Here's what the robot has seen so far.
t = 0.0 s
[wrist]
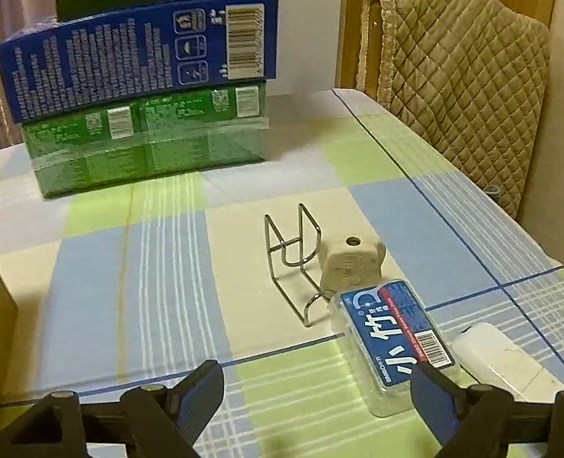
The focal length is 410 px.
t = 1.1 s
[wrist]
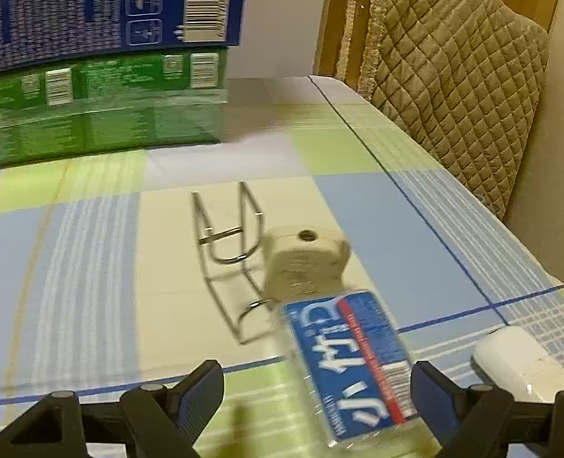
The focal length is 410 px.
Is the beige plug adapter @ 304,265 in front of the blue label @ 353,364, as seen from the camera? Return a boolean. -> false
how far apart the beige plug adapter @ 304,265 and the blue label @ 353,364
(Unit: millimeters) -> ~59 mm
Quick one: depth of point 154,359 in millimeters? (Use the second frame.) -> ~198 mm
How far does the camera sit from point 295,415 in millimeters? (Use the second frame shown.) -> ~180 mm
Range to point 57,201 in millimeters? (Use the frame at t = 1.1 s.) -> ~301 mm
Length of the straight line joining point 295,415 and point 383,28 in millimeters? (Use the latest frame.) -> ~511 mm
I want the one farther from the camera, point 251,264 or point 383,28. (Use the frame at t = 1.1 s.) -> point 383,28
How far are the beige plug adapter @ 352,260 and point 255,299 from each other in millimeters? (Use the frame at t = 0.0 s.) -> ~78 mm
